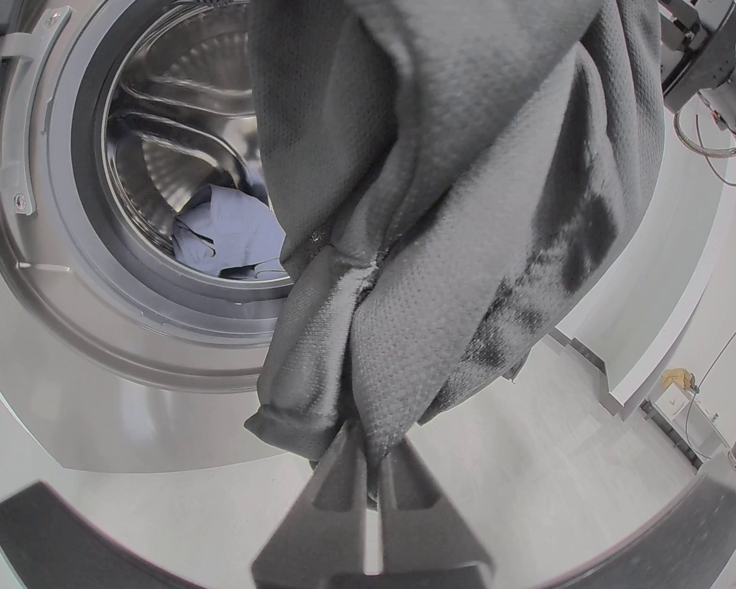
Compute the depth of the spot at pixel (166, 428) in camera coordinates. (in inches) 8.0 inches
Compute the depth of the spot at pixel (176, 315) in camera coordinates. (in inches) 6.3 inches
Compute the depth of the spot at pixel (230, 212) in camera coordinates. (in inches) 12.1 inches
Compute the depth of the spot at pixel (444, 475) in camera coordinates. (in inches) 18.3 inches
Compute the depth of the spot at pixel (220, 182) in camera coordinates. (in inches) 13.6 inches
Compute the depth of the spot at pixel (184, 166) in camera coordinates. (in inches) 12.0 inches
